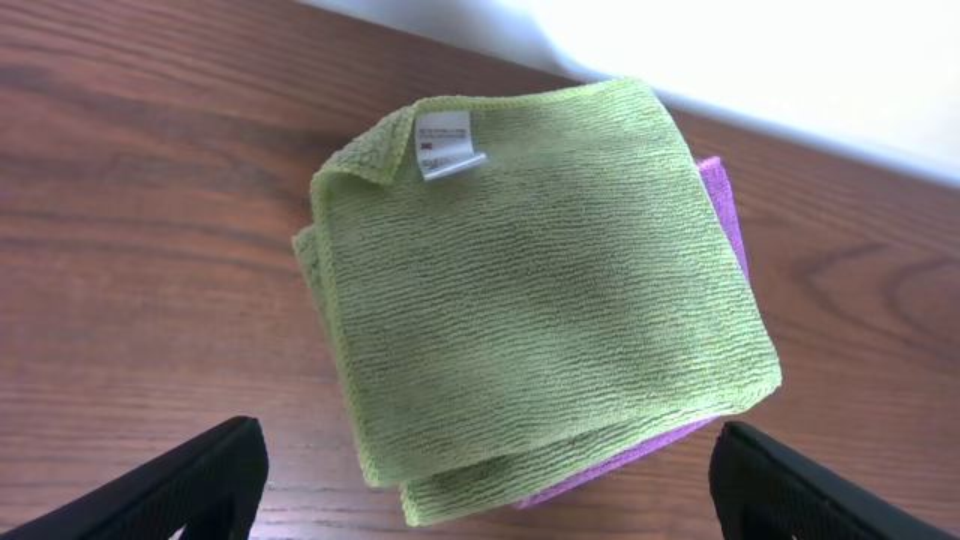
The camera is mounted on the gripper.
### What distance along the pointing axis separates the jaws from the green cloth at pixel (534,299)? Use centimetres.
About 6.9 cm, forward only.

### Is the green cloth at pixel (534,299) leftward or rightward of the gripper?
It's right for the green cloth at pixel (534,299).

